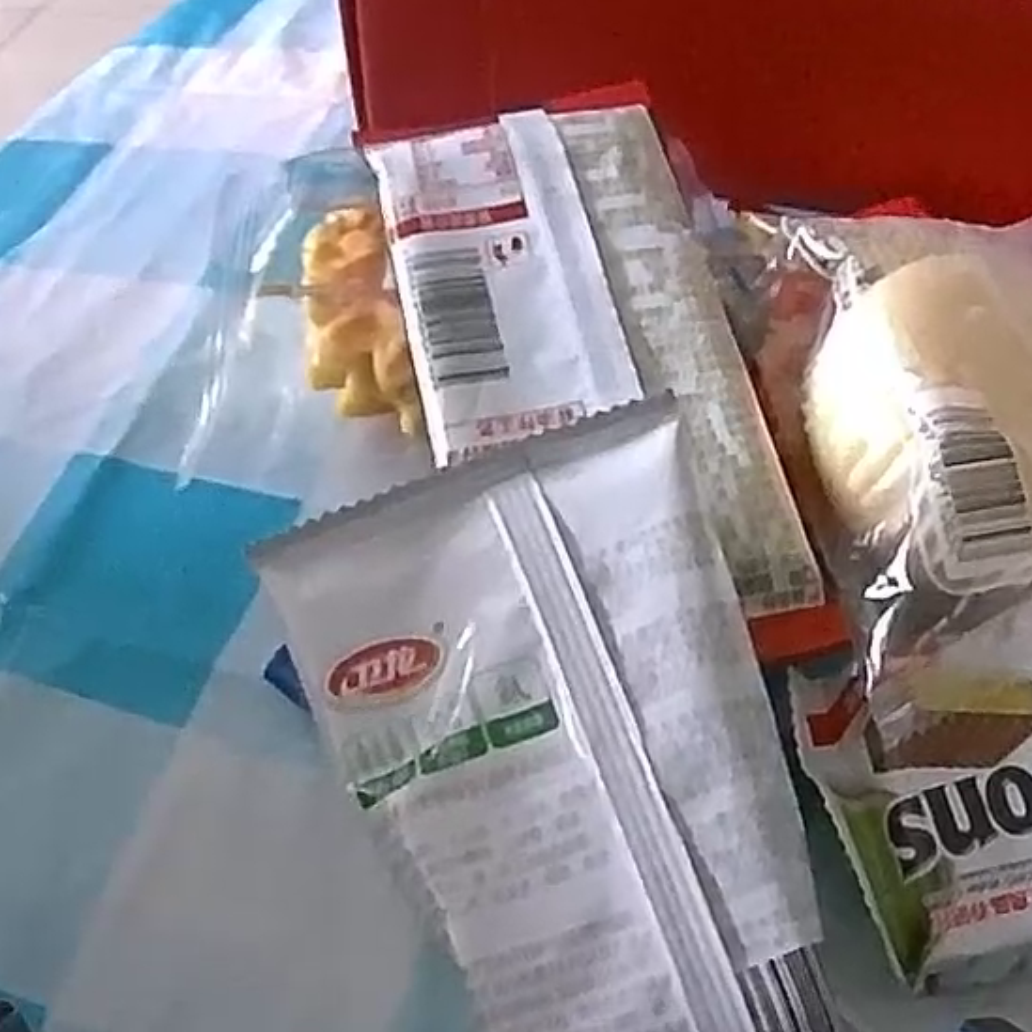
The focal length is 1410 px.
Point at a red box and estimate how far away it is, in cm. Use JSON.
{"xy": [995, 0], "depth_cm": 25.9}
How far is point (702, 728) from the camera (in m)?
0.20
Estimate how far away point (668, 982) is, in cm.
18.6
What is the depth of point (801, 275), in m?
0.23
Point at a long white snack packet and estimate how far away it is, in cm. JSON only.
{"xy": [516, 636], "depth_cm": 21.2}
